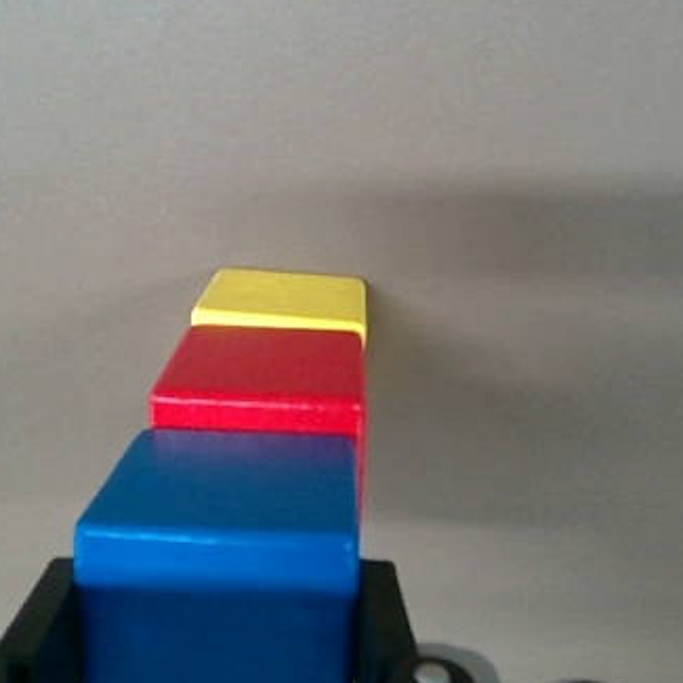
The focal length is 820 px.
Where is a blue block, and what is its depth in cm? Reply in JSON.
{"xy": [217, 543], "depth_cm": 13.4}
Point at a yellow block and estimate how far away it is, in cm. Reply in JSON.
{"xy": [244, 297], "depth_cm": 24.1}
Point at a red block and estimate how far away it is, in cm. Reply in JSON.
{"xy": [230, 379], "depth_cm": 18.5}
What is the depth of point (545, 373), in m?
0.273
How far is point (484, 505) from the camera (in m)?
0.289
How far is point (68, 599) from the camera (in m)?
0.140
